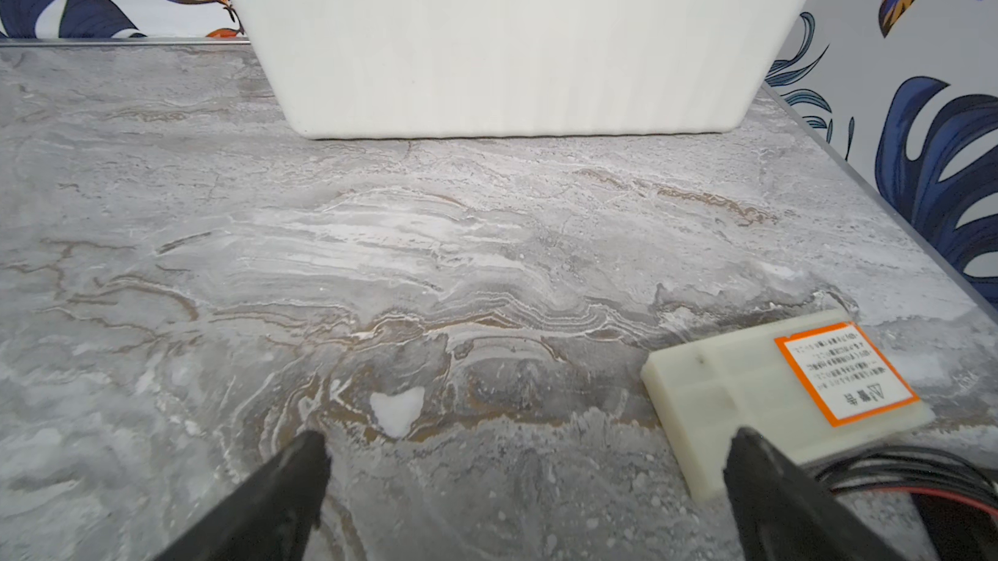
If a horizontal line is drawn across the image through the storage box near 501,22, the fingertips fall below it.
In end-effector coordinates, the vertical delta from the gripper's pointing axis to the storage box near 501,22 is 0.078 meters up.
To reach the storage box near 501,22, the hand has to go left.
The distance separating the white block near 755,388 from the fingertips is 0.110 meters.
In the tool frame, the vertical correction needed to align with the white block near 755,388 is 0.039 meters down.
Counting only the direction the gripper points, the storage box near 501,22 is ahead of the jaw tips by 0.178 meters.
